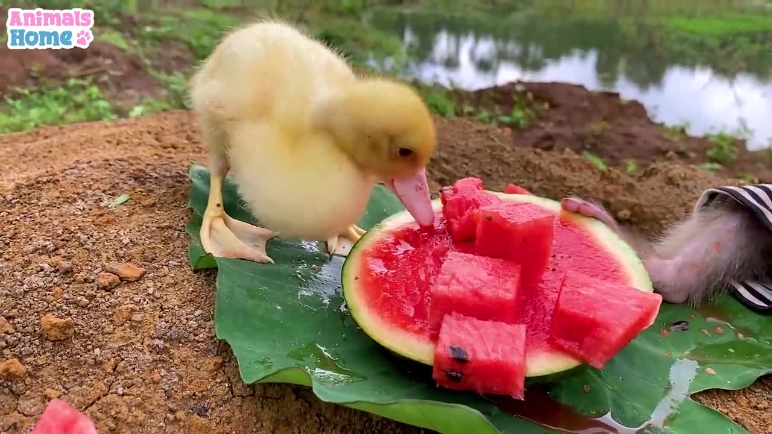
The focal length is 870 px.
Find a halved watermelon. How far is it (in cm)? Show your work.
Location: (418, 263)
Endpoints: (344, 289), (645, 270)
Span in the image = √((645 - 344)² + (289 - 270)²) = 302 px
Physical span ≈ 13.5 cm
Depth = focal length × physical span / span in the image = 870 × 13.5 / 302 = 38.9 cm
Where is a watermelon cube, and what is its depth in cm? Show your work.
Location: (600, 316)
Endpoints: (550, 326), (661, 304)
Span in the image = √((661 - 550)² + (326 - 304)²) = 113 px
Physical span ≈ 4.4 cm
Depth = focal length × physical span / span in the image = 870 × 4.4 / 113 = 33.9 cm
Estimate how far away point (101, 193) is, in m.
0.445
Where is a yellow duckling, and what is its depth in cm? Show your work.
Location: (304, 140)
Endpoints: (190, 94), (427, 191)
Span in the image = √((427 - 190)² + (191 - 94)²) = 256 px
Physical span ≈ 11.5 cm
Depth = focal length × physical span / span in the image = 870 × 11.5 / 256 = 39.1 cm
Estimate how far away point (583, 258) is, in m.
0.406
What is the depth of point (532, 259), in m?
0.367
